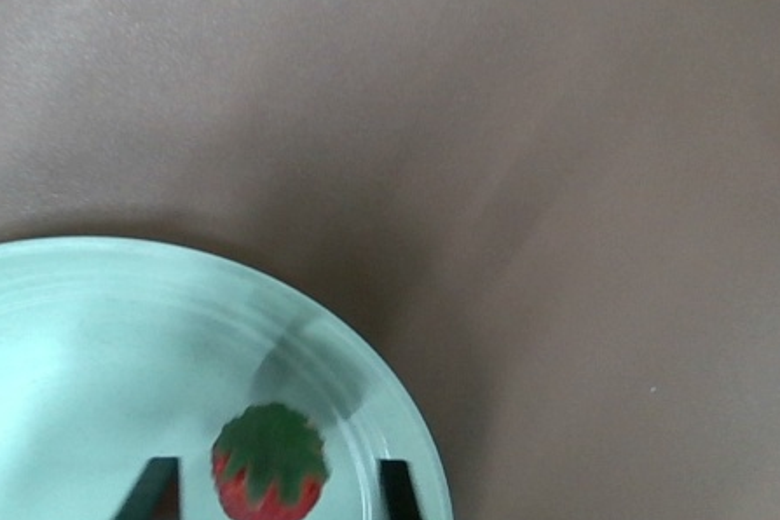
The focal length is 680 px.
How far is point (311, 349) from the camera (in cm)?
18.7
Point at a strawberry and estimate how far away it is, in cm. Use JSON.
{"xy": [269, 463], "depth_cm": 16.7}
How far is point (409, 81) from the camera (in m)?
0.19
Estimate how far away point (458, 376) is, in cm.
21.2
